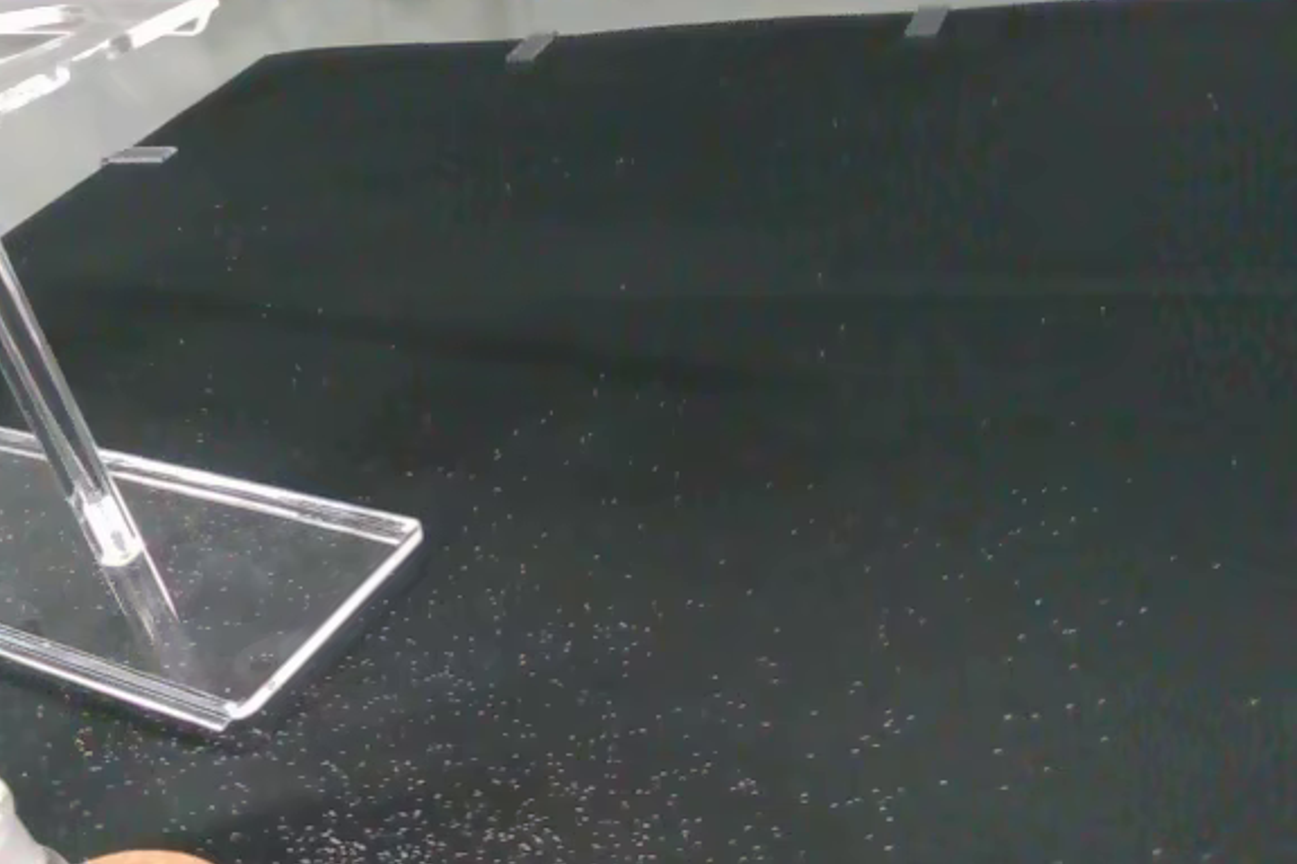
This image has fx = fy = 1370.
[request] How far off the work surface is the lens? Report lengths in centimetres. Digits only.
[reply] 27.0
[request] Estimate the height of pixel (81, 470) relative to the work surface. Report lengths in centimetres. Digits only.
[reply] 4.9
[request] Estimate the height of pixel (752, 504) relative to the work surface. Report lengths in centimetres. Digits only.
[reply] 0.0
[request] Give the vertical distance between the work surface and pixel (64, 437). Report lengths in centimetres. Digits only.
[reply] 6.1
